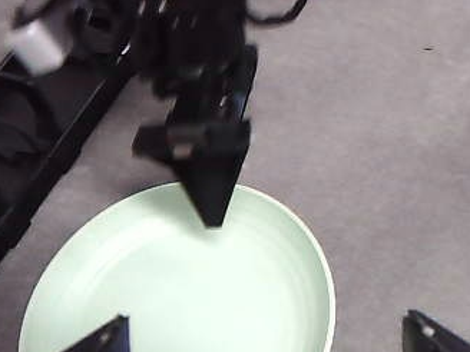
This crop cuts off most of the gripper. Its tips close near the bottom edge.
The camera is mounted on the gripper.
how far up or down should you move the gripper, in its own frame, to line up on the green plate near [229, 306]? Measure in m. Down by 0.139 metres
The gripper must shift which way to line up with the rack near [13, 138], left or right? Left
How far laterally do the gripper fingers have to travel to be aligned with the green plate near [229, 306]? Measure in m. Left by 0.024 metres
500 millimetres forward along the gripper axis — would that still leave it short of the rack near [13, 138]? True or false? False
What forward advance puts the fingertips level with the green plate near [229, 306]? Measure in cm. 25.8 centimetres
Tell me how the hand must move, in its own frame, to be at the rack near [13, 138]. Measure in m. Left by 0.196 metres / down by 0.057 metres / forward by 0.375 metres
